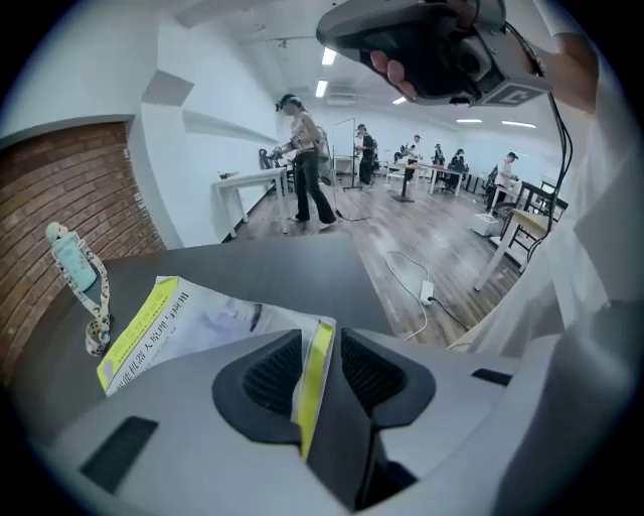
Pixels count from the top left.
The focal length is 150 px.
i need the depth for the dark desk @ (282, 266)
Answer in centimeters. The depth of the dark desk @ (282, 266) is 24.7 cm.
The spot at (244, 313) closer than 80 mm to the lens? No
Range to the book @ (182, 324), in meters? The range from the camera to the book @ (182, 324) is 0.141 m.
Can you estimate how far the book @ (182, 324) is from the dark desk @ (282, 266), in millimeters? Measured point to point, the dark desk @ (282, 266) and the book @ (182, 324) are 164 mm apart.
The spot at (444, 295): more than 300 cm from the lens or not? No
